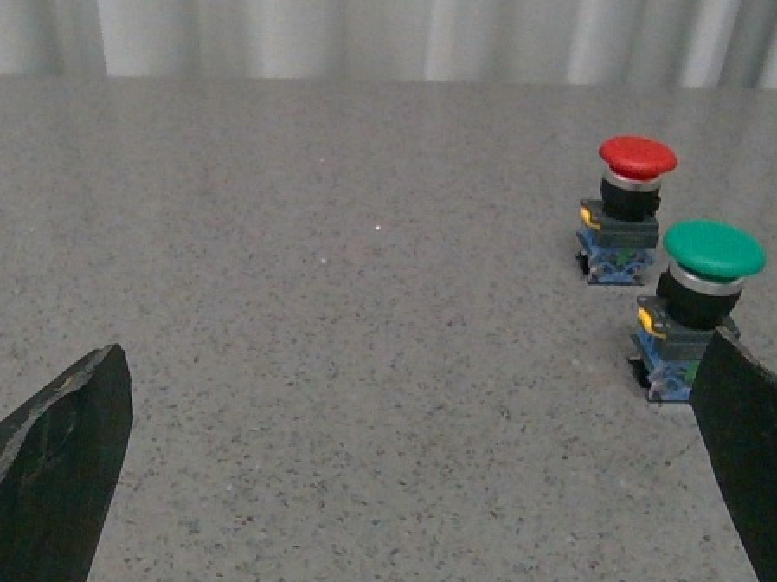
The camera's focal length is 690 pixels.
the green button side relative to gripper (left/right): Right
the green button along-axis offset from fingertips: 16 cm
